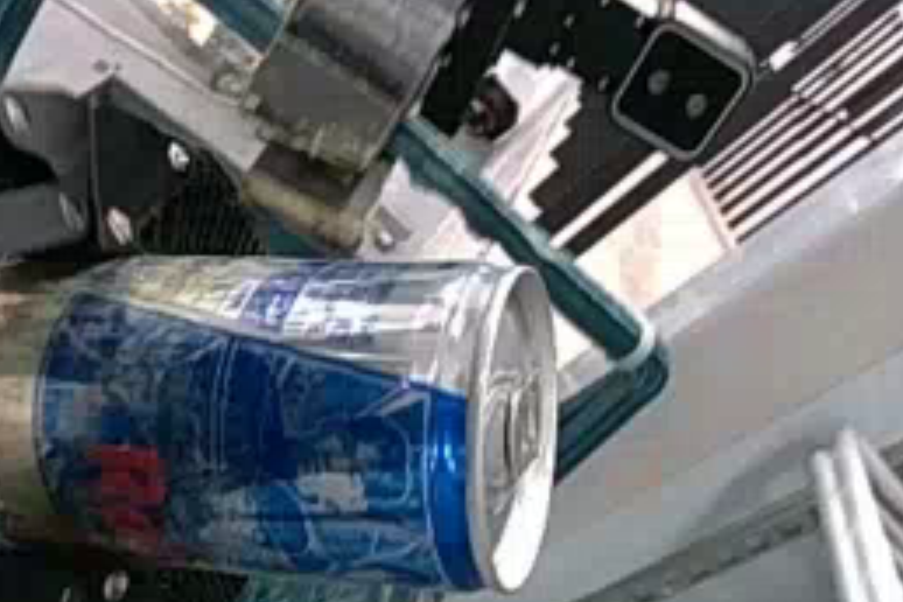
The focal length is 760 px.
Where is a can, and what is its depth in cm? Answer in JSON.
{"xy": [222, 411], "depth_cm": 11.5}
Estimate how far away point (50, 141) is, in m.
0.118
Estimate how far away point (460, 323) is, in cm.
11.2
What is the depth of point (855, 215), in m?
0.230
